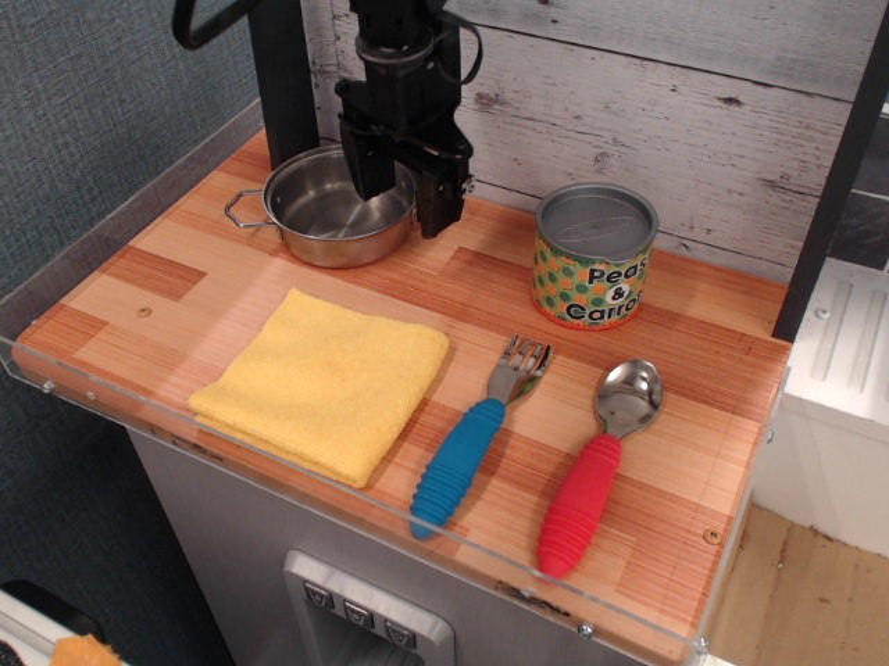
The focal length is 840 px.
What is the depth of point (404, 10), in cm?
40.4
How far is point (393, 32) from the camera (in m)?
0.414
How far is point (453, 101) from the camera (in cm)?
46.8
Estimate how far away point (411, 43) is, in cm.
41.7
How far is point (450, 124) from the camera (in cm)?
45.6
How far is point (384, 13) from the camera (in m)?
0.408
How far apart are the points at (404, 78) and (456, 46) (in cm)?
3.8
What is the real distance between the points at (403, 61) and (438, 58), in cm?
2.9
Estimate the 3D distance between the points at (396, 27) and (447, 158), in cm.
7.4
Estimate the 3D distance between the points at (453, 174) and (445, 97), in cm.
4.3
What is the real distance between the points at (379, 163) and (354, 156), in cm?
2.2
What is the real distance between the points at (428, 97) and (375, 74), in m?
0.031
